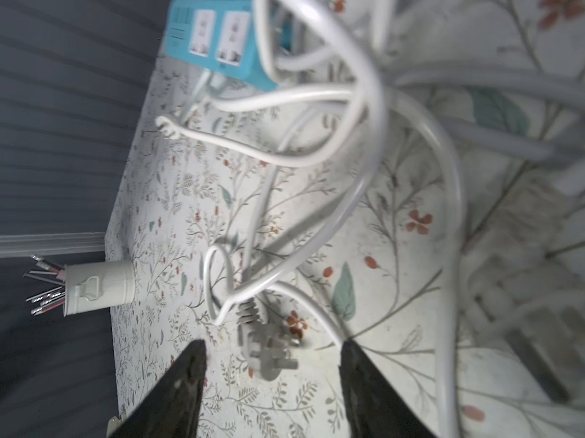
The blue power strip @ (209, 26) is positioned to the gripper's left.
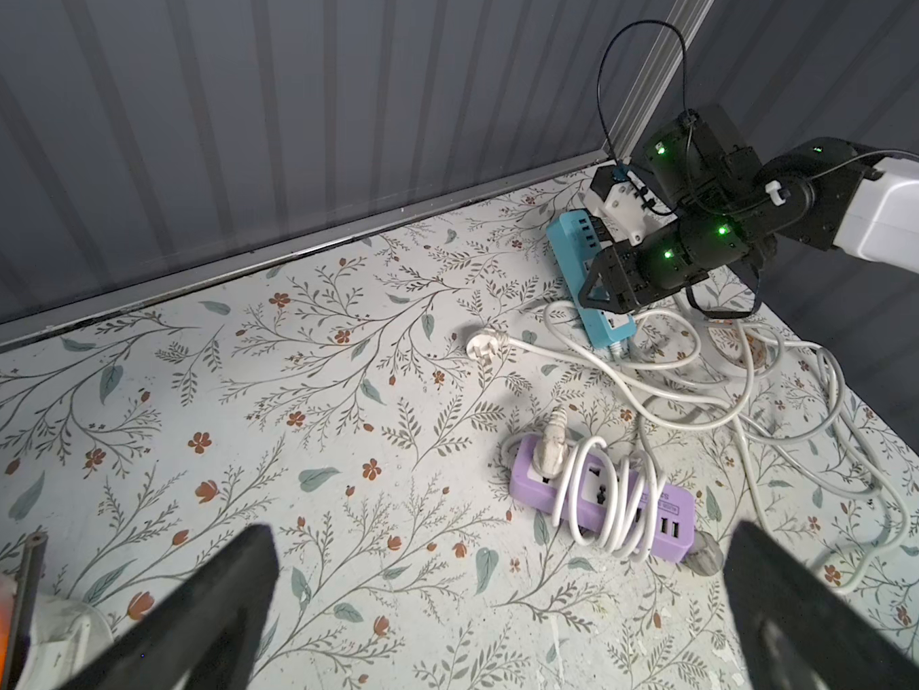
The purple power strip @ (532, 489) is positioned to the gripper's right.
